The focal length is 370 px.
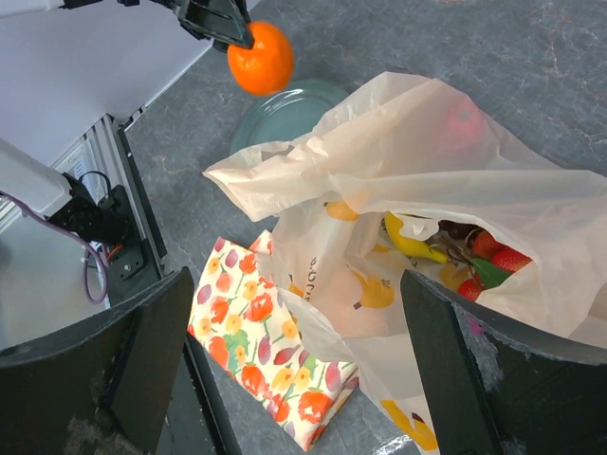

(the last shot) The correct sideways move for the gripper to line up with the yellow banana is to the right.
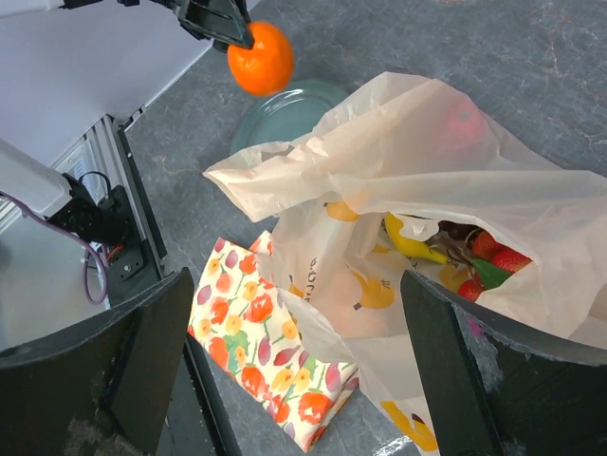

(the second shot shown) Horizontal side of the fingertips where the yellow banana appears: right
